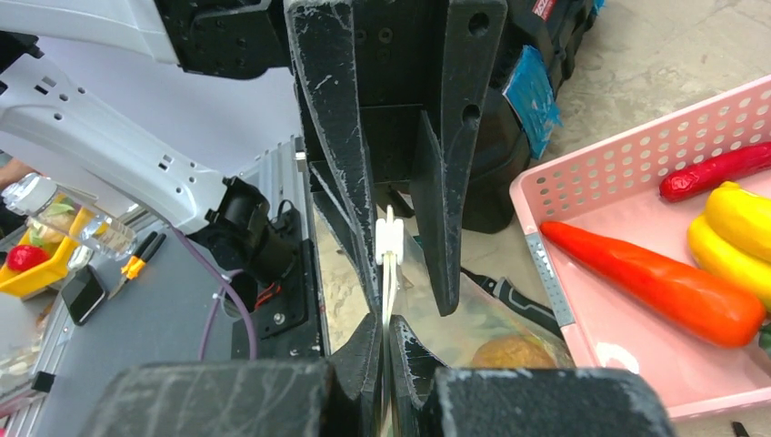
gripper to the pink basket located at (x=593, y=190): go left or go right?
Options: right | left
Answer:
right
